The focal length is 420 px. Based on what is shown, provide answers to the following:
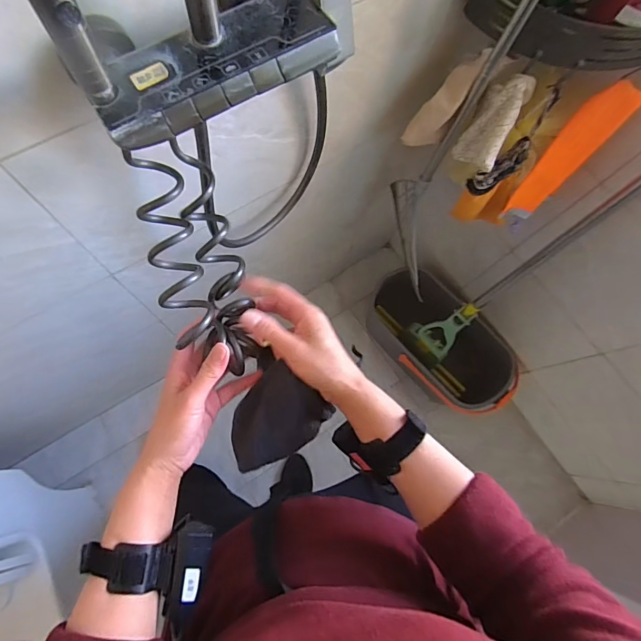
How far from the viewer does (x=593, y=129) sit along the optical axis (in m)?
0.657

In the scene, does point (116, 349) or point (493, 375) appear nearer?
point (116, 349)

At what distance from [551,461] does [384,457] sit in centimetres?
115.9

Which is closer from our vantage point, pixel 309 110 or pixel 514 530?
pixel 514 530

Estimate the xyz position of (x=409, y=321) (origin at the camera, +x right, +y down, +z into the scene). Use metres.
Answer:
(0.255, -0.009, 1.300)

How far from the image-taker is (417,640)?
10.13 inches

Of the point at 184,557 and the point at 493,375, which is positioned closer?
the point at 184,557

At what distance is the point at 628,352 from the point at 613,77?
1.889 feet

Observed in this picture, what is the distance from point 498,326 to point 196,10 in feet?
3.757

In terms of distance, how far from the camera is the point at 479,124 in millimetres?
642

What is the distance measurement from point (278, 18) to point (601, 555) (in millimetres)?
1585

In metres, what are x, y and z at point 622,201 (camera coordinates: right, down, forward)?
(0.495, -0.206, 0.737)

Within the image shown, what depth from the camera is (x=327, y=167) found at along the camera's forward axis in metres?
0.708

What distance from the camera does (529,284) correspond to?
3.371 feet

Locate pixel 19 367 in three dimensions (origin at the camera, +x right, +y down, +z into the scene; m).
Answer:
(-0.592, 0.087, 0.771)

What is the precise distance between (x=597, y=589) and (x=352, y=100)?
587mm

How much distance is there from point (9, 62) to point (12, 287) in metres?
0.334

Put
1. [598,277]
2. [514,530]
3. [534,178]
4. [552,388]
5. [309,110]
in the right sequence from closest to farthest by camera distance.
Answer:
[514,530], [309,110], [534,178], [598,277], [552,388]

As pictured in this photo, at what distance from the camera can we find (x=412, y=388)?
1.338m

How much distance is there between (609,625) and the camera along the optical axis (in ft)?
0.955

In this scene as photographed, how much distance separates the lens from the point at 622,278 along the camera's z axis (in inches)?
33.09

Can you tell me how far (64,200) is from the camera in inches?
17.45

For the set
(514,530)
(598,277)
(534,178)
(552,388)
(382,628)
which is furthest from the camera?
(552,388)
